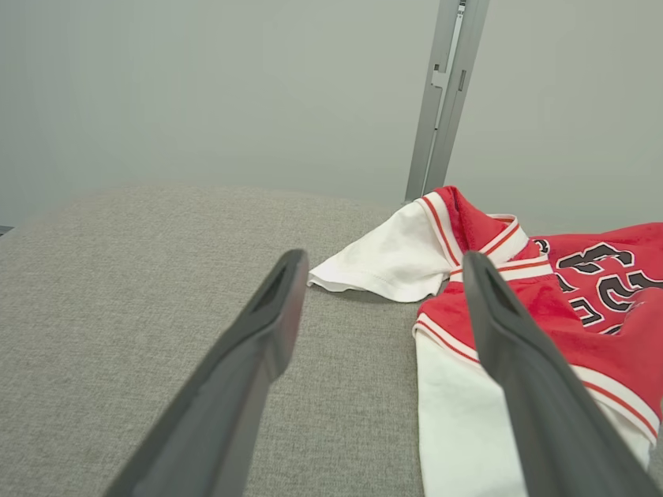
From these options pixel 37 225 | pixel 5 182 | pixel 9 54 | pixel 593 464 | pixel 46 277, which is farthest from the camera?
pixel 5 182

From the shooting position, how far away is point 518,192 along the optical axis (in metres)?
0.743

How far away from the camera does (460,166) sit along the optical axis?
733mm

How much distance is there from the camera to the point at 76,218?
38.8cm

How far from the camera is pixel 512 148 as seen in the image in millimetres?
701

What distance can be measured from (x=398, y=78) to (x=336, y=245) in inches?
17.44

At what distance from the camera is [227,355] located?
0.073 m

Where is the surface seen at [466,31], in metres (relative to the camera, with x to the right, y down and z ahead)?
(0.225, -0.365, 0.613)

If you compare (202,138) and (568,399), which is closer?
(568,399)

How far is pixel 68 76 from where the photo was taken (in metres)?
0.720

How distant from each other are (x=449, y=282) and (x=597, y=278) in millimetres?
142

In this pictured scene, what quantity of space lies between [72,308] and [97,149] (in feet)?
2.063

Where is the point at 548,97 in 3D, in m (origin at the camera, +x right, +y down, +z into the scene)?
(0.389, -0.273, 0.647)

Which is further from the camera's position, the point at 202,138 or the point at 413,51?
the point at 202,138

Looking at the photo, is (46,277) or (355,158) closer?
(46,277)

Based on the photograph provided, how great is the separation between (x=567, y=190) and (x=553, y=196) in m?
0.029

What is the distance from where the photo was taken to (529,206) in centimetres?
75.6

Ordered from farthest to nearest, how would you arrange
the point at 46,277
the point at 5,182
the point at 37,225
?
the point at 5,182, the point at 37,225, the point at 46,277

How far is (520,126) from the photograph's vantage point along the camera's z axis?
2.230ft

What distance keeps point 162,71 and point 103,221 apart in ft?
1.438

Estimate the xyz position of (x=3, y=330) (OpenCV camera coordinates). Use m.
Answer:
(-0.207, 0.052, 0.258)

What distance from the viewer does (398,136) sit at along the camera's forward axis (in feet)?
2.351

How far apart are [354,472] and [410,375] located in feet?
0.223
